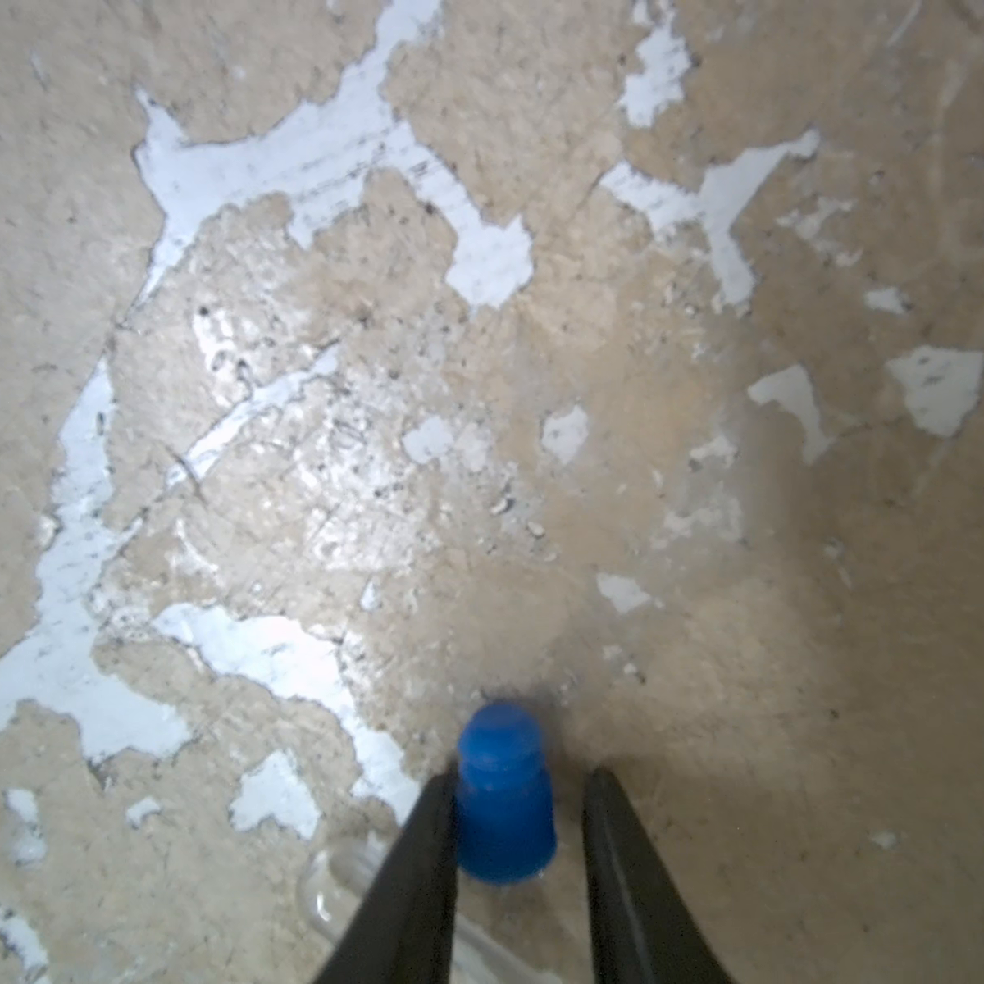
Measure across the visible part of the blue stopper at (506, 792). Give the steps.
Physical size ≈ 1.5 cm
Opposite edges: (455, 794), (551, 791)
Size in the image = √((551 - 455)² + (794 - 791)²) = 96 px
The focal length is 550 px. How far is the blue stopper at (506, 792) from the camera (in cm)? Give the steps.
Distance from the camera = focal length × physical size / size in the image = 550 × 1.5 / 96 = 8.6 cm
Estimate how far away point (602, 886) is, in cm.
7.9
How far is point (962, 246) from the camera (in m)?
0.085
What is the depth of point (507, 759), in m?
0.085
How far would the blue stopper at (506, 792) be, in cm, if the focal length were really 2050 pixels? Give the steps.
Distance from the camera = focal length × physical size / size in the image = 2050 × 1.5 / 96 = 32.0 cm
